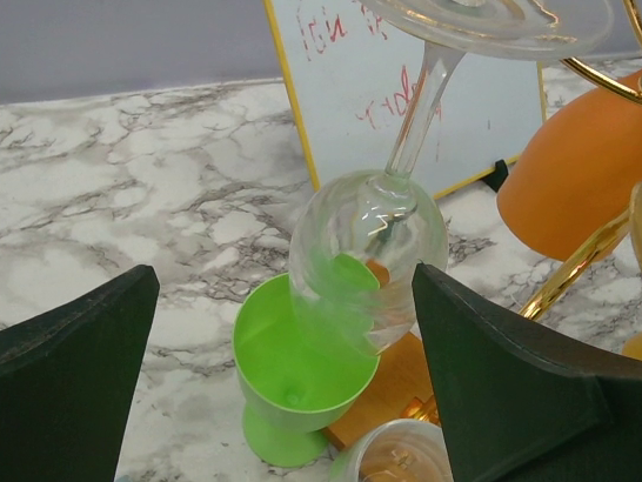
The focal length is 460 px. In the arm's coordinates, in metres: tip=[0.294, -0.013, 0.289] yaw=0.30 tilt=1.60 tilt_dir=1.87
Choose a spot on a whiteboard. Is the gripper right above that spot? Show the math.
Whiteboard: pixel (350, 67)
Where the gripper would land: (273, 406)
Error right in the image ≈ 0.060 m
Error up in the image ≈ 0.319 m
Image right, in the arm's axes = (cos(yaw), sin(yaw)) = (cos(0.30), sin(0.30)) = (0.955, 0.296)
Image up, in the arm's axes = (-sin(yaw), cos(yaw)) = (-0.296, 0.955)
Move = error right · image right + error up · image up = 0.060 · (0.955, 0.296) + 0.319 · (-0.296, 0.955) = (-0.037, 0.322) m
Goal = tip + move = (0.294, -0.013) + (-0.037, 0.322) = (0.257, 0.309) m
Length of the move = √((-0.037)² + 0.322²) = 0.324 m
Lined up (within 0.02 m)? 0.324 ≥ 0.02, so no
